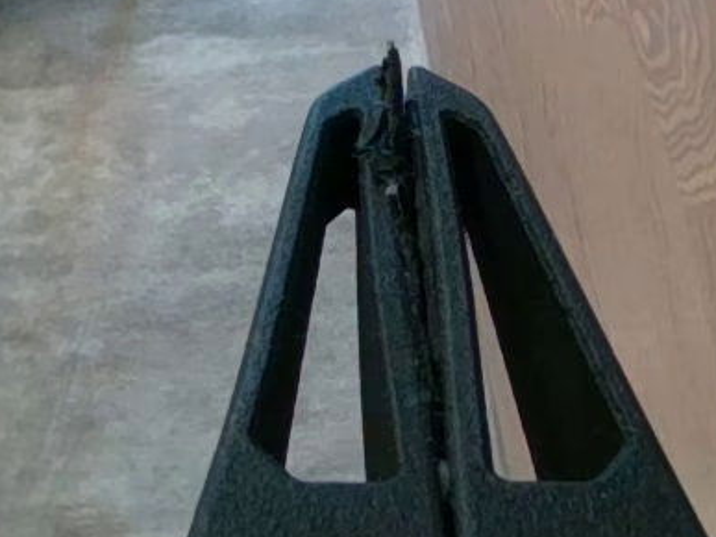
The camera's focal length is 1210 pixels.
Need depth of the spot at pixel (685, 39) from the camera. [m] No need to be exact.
roughly 1.59 m
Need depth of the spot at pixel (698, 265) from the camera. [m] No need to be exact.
roughly 1.39 m
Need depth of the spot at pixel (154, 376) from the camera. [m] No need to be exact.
roughly 1.33 m
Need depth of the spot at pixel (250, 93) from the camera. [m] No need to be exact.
roughly 1.56 m
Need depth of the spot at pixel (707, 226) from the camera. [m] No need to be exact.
roughly 1.42 m
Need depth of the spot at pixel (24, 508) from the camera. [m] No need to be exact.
roughly 1.25 m
